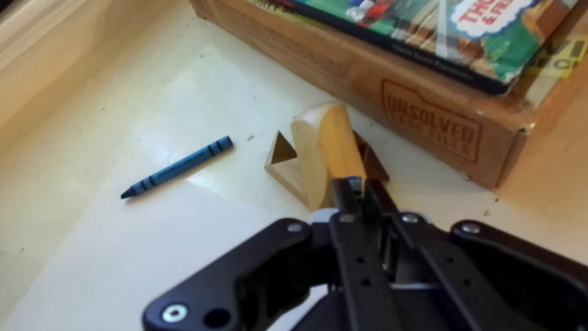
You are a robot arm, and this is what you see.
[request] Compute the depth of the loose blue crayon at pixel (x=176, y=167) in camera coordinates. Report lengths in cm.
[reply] Roughly 25 cm.
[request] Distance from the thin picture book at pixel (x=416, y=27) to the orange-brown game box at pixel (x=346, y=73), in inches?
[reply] The distance is about 2 in.
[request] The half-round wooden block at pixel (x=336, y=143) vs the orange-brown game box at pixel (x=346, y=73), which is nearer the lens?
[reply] the half-round wooden block
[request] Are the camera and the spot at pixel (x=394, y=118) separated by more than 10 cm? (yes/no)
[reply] yes
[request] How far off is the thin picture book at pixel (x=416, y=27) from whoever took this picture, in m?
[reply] Close to 0.18 m.
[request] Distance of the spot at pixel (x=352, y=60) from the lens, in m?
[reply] Looks like 0.20 m.
